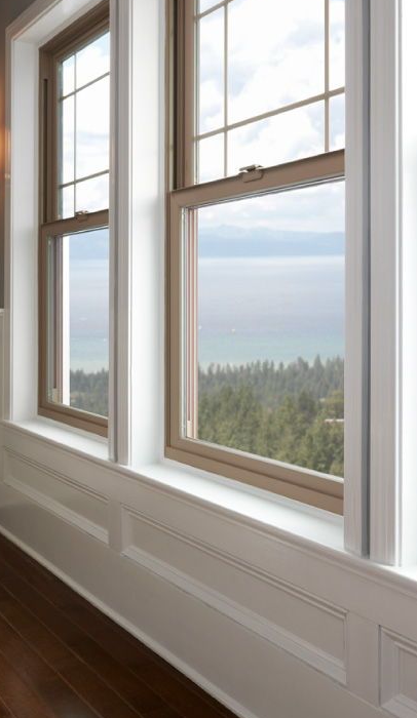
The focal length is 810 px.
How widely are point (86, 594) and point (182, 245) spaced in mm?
1495

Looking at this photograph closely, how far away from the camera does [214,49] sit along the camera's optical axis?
2764 mm

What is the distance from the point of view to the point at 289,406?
7.95ft

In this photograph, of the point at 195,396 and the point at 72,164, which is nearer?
the point at 195,396

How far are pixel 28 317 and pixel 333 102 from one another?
8.19 feet

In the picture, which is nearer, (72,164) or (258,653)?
(258,653)

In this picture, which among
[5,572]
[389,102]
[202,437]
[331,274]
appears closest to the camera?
[389,102]

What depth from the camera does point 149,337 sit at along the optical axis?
301 centimetres

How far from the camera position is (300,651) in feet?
6.93

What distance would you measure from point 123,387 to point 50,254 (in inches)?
56.9

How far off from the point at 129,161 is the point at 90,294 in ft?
3.18

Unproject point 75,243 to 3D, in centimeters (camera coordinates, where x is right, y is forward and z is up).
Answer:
(-64, 392, 56)

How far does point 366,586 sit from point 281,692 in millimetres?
517

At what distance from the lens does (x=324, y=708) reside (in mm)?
2026

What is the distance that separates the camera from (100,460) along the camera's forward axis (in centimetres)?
322

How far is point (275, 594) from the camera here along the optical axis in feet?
7.25

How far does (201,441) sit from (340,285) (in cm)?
89

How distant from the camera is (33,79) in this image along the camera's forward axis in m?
4.22

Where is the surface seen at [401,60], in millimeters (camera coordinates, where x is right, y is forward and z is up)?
(419, 1722, 653)

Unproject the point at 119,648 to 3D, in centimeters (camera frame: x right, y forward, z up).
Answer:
(-30, 286, -100)

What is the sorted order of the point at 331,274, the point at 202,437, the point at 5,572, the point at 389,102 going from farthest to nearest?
the point at 5,572 → the point at 202,437 → the point at 331,274 → the point at 389,102

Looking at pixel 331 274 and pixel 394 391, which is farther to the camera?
pixel 331 274

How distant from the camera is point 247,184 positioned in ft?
8.20
